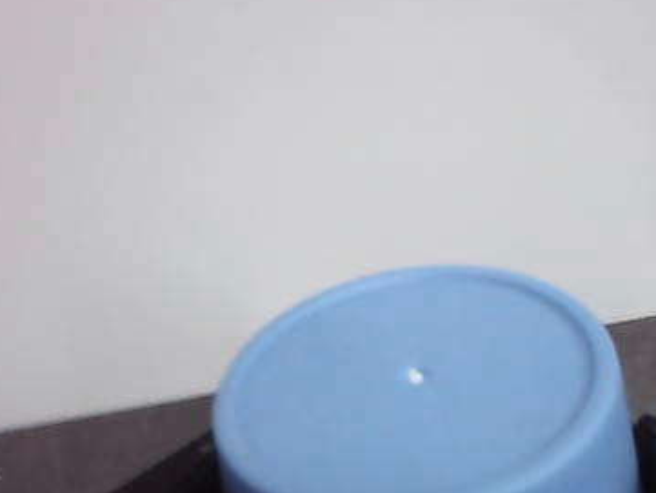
- Work out how far the surface at (157,217) is from the camera's viewpoint. In cm, please.
- 65.3 cm
- Please report the distance between the lens and the surface at (575,368). In cm, please.
- 10.2 cm
- What's the camera's distance to the surface at (100,133) (cm)?
- 61.8 cm
- please estimate depth for the surface at (446,144)
In cm, please.
- 71.4 cm
- The surface at (11,448) is how far from the camera (cm)?
- 65.3 cm
